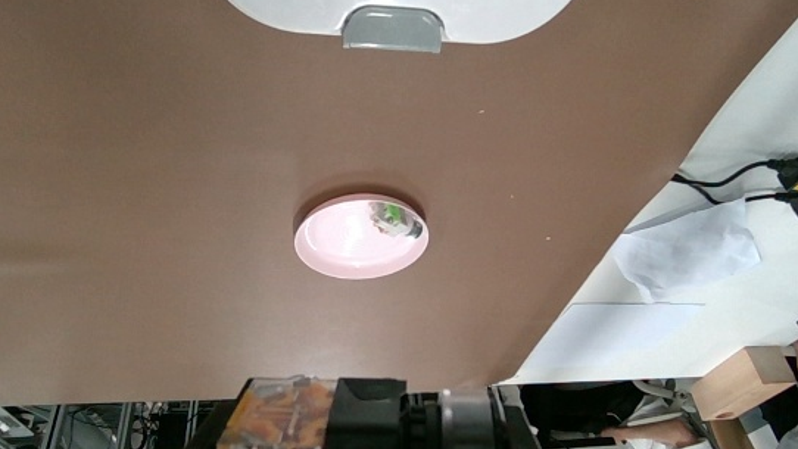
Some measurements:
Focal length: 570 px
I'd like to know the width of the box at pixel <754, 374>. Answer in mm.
Around 130 mm.
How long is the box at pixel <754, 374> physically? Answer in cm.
Around 24.4 cm.
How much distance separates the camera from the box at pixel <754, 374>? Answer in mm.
Around 1311 mm.
